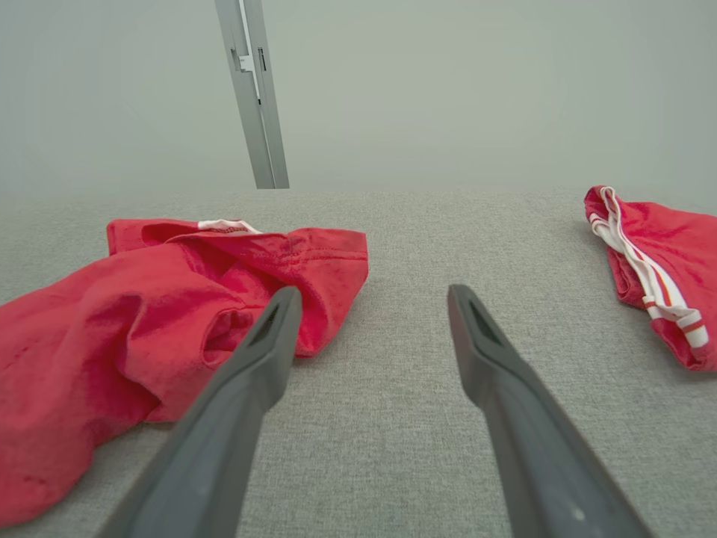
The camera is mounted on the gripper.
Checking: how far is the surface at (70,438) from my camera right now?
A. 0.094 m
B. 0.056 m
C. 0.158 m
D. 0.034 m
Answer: C.
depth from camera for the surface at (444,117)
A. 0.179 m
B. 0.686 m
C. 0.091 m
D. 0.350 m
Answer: B.
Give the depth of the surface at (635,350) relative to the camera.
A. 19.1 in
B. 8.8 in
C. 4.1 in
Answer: B.
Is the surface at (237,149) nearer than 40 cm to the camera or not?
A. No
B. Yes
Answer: A.
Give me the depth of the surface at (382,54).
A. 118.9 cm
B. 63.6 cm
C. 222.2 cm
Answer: B.
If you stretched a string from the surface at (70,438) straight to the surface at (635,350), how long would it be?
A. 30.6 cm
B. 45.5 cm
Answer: A.
